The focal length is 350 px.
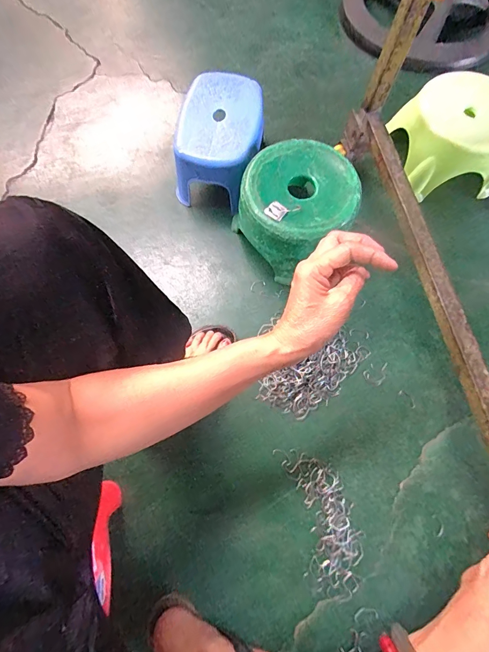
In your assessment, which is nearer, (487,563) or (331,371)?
(487,563)

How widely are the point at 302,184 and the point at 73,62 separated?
791 mm

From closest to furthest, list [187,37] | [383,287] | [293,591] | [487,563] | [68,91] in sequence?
[487,563]
[293,591]
[383,287]
[68,91]
[187,37]

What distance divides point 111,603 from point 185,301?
1.546 ft

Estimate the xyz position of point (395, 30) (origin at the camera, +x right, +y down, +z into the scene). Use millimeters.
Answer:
(241, -471, 515)

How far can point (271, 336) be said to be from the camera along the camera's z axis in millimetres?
319

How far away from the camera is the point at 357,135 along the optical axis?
70.3 centimetres

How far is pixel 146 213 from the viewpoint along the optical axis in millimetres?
761

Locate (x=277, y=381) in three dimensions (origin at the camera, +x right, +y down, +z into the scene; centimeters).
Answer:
(6.2, 10.1, 66.0)

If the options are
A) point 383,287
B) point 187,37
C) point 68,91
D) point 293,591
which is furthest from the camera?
point 187,37

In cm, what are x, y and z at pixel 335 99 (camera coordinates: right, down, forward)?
(27.1, -67.0, 97.4)

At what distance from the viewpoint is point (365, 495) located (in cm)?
62.5

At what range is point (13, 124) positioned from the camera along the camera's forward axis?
2.837ft

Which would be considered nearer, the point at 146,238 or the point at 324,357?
the point at 324,357

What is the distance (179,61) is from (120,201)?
613 mm

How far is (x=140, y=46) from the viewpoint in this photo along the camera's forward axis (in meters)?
0.960

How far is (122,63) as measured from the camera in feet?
3.017

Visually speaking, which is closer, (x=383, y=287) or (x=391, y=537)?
(x=391, y=537)

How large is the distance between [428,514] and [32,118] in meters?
1.211

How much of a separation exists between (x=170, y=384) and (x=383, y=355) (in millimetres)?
504

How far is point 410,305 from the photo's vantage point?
719mm

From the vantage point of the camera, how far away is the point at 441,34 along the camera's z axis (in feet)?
3.011

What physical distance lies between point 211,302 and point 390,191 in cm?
39.8
